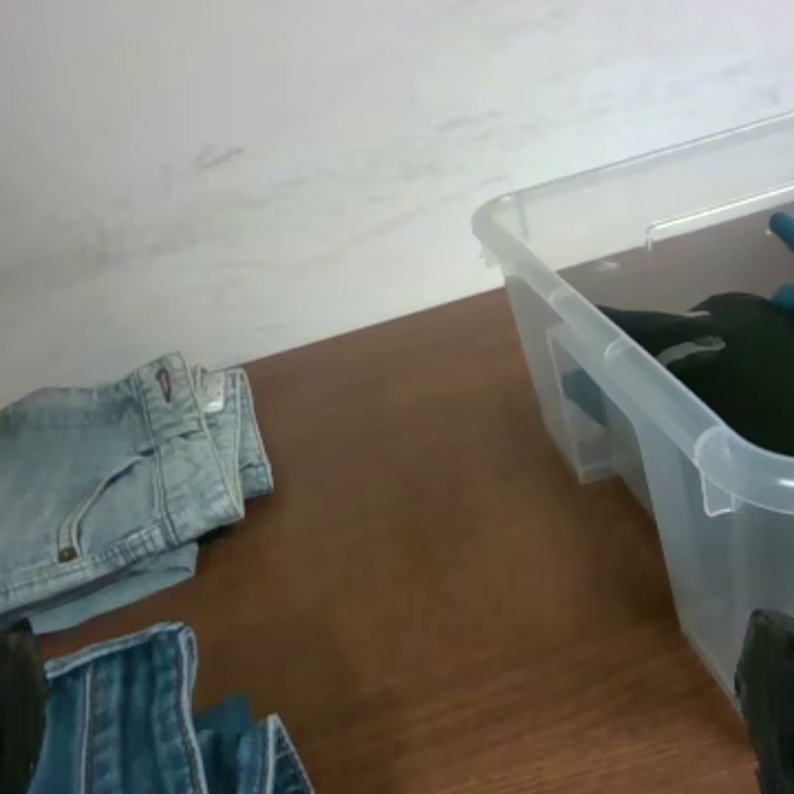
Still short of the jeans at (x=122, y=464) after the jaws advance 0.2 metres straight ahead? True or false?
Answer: true
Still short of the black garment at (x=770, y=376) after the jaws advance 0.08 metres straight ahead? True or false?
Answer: true
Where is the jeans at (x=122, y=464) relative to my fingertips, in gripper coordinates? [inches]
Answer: 7.1 inches to the left; 6.9 inches down; 13.2 inches forward
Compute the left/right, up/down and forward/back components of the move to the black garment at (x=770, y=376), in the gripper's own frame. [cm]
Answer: 15.6 centimetres to the right; 5.0 centimetres down; 20.0 centimetres forward
